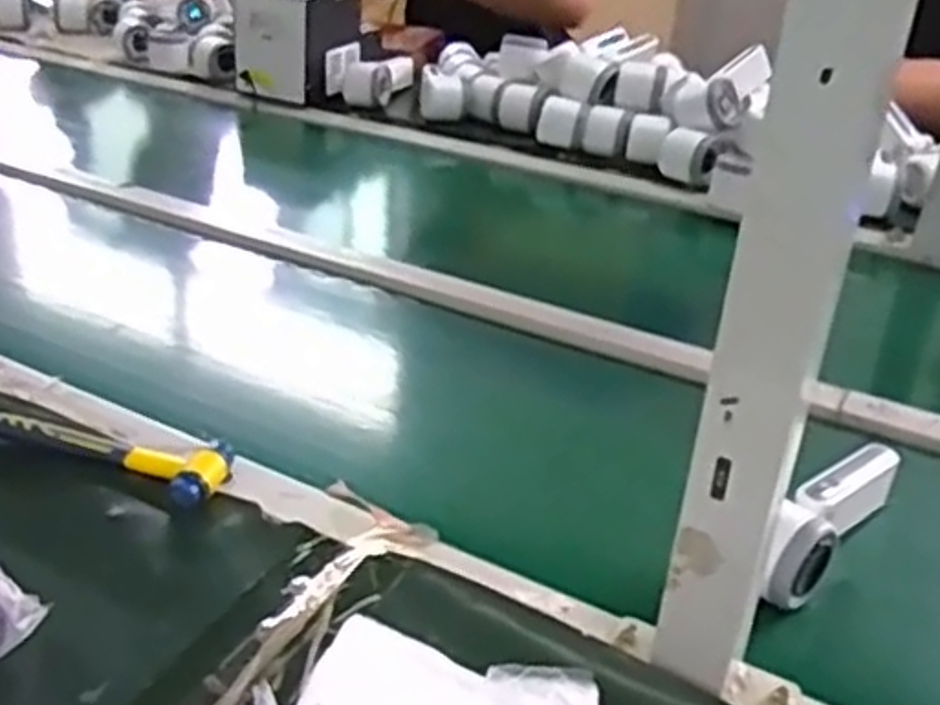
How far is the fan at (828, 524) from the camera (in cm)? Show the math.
Edge pixels: (887, 445), (762, 600)
Real size: about 12.4 cm
Size in pixels = sqrt((887 - 762)^2 + (600 - 445)^2) = 199 px
Focal length: about 1080 px
Distance from the camera = focal length * real size / size in pixels = 1080 * 12.4 / 199 = 67.3 cm
